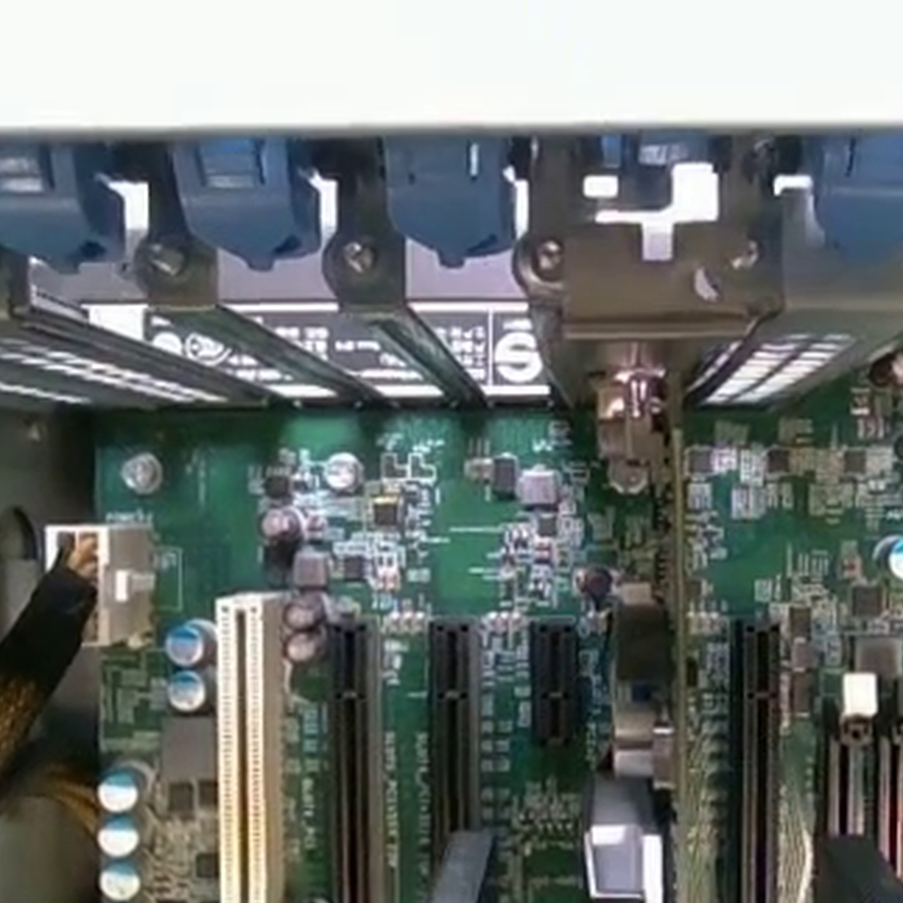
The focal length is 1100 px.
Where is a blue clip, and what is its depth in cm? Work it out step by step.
Pixel: (247, 197)
Edge pixels: (183, 211), (316, 196)
Span in pixels = √((316 - 183)² + (211 - 196)²) = 134 px
Actual span ≈ 1.3 cm
Depth = focal length × actual span / span in pixels = 1100 × 1.3 / 134 = 10.7 cm
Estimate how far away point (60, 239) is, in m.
0.109
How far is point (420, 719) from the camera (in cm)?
22.7
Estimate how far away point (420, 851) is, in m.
0.227
